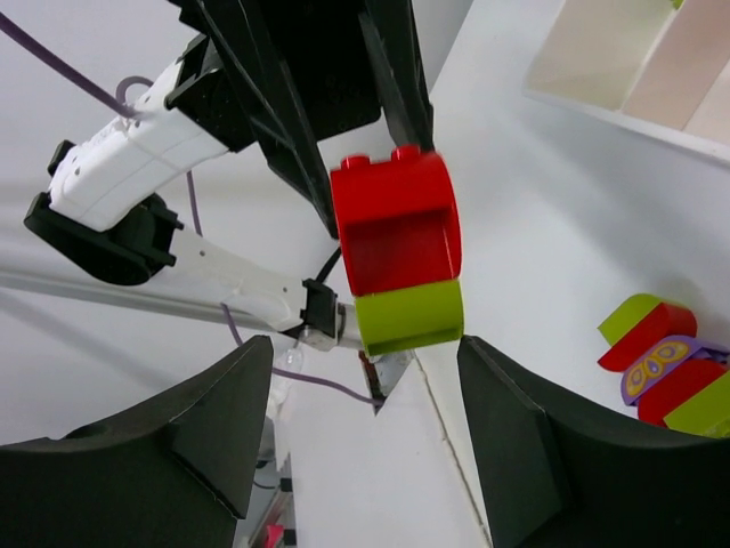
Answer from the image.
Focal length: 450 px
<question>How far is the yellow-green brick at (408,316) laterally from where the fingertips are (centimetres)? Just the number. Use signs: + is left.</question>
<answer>-1.2</answer>
